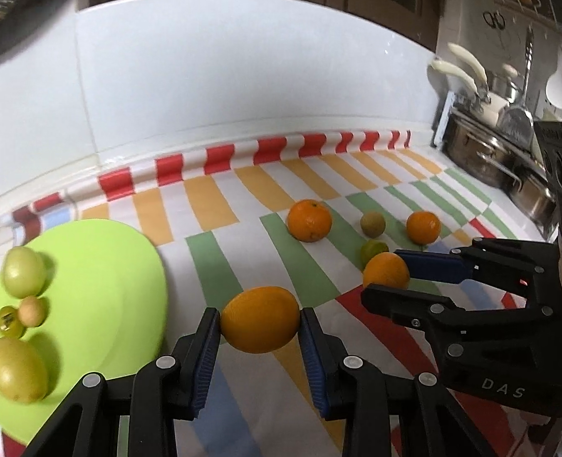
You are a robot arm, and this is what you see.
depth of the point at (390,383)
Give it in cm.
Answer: Roughly 6.9 centimeters.
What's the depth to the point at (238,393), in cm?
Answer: 13.3 centimeters from the camera.
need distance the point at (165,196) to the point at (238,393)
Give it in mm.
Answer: That's roughly 234 millimeters.
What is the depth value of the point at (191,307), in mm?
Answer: I'd estimate 177 millimeters.
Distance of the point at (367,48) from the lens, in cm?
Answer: 33.7 centimeters, roughly.
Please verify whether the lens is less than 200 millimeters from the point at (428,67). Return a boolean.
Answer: false
